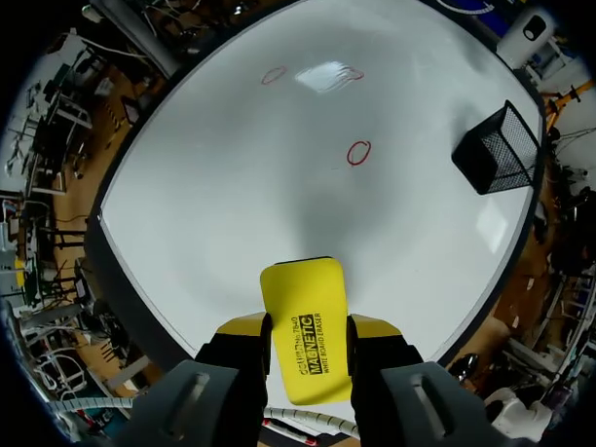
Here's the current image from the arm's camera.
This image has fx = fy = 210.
- How far apart are the eraser at x=306, y=325 and the surface at x=139, y=205 in real space, point to point?
- 29.9 cm.
- hey which is further back, the eraser at x=306, y=325 or the surface at x=429, y=320
- The surface at x=429, y=320.
- The surface at x=429, y=320 is how far from the surface at x=388, y=230?
- 13.2 cm.
- Figure out whether the surface at x=293, y=343 or the surface at x=139, y=205 is nearer the camera.
- The surface at x=293, y=343.
- If I drew a straight line from the surface at x=214, y=303 to the surface at x=442, y=90, how long would it be?
- 43.8 cm.
- If I'm looking through this camera, how far away is the surface at x=442, y=90?
- 20.1 cm.
- What depth would a depth sensor at the camera report for the surface at x=214, y=303?
- 22.6 cm.
